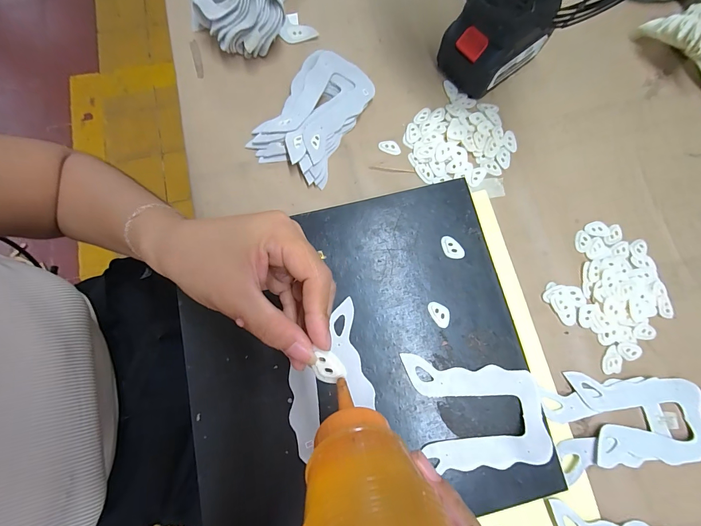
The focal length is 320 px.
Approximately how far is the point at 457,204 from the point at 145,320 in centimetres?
37.0

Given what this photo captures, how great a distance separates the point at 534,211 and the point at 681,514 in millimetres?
306

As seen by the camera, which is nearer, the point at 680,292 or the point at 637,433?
the point at 637,433

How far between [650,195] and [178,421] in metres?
0.588

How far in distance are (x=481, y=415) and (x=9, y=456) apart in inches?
12.82

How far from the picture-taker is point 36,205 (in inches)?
10.12

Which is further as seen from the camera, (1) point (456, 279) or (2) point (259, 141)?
(2) point (259, 141)

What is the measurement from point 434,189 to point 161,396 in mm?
360

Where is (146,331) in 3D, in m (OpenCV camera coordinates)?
(-0.229, 0.077, 0.359)

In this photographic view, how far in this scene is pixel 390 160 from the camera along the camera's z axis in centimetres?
36.7

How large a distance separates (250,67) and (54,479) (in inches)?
16.77

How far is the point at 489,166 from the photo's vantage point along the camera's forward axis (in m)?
0.364

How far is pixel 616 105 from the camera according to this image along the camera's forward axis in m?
0.385

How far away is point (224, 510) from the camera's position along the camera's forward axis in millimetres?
269

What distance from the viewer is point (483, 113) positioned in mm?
374

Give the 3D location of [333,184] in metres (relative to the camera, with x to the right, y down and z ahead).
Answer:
(-0.020, -0.088, 0.359)

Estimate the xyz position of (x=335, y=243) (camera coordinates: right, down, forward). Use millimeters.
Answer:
(-15, -20, 318)

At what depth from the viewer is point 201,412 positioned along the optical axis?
0.281 m

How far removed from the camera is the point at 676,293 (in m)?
0.335

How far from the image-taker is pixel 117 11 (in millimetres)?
1269

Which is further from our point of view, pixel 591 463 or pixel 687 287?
pixel 687 287
